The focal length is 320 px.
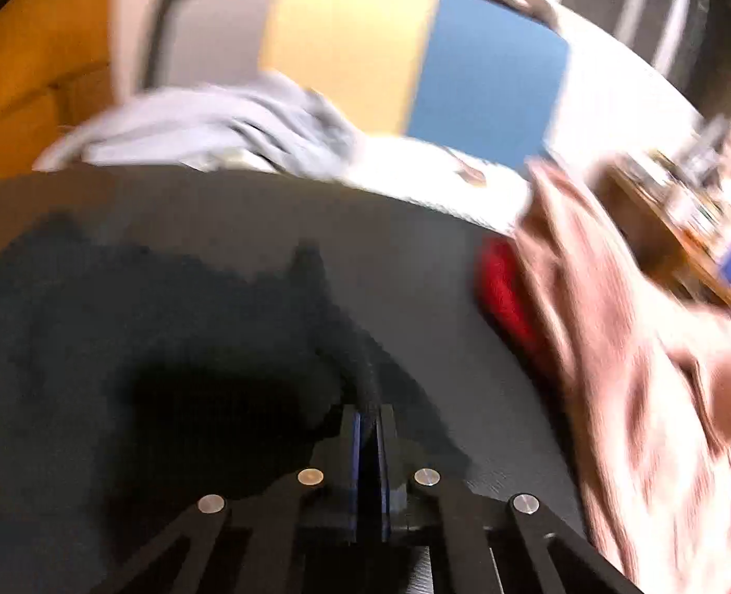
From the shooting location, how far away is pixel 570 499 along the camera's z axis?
144mm

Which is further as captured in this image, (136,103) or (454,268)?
(136,103)

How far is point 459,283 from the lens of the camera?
25.6cm

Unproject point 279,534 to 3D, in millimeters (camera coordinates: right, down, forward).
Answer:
(-18, 48, 51)

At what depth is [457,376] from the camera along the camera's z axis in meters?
0.20

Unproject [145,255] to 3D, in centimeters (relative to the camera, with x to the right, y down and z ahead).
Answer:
(-18.2, -3.9, 22.1)

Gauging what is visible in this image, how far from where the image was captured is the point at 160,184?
29.6 cm

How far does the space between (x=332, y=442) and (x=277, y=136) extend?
0.60m

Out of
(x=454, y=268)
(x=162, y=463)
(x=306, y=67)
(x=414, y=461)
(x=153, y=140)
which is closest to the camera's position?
(x=414, y=461)

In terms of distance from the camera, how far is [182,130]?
1.638ft

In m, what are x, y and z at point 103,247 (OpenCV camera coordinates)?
(-0.239, -0.053, 0.220)

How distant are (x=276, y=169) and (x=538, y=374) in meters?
0.54

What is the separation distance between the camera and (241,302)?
0.665 ft

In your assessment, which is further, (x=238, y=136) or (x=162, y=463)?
(x=238, y=136)

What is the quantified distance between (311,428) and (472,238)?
0.24m

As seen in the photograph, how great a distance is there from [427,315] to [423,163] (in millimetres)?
423

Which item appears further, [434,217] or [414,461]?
[434,217]

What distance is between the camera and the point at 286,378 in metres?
0.16

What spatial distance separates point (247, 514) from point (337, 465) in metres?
0.03

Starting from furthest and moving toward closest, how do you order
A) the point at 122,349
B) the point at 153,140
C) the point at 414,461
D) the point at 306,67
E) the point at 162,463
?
the point at 306,67
the point at 153,140
the point at 122,349
the point at 162,463
the point at 414,461

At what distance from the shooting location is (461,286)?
254mm

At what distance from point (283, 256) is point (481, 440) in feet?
0.62

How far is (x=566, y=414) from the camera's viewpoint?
182mm
